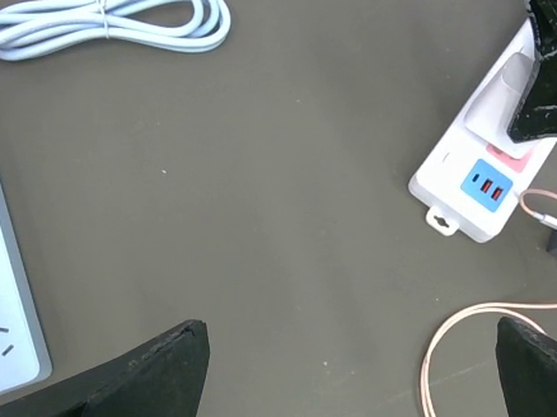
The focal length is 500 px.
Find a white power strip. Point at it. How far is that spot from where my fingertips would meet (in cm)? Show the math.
Where the fingertips would meet: pixel (350, 331), depth ~ 14.9 cm
White power strip: pixel (474, 174), depth ~ 38.5 cm
Forward = object depth - fingertip depth = 38.5 - 14.9 = 23.6 cm
Right of the fingertips ~ 9.8 cm
Down from the fingertips ~ -9.1 cm
Straight-line distance = sqrt(forward**2 + right**2 + down**2) = sqrt(23.6**2 + 9.8**2 + (-9.1)**2) = 27.1 cm
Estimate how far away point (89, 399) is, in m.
0.087
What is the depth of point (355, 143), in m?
0.408
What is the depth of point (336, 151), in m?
0.404
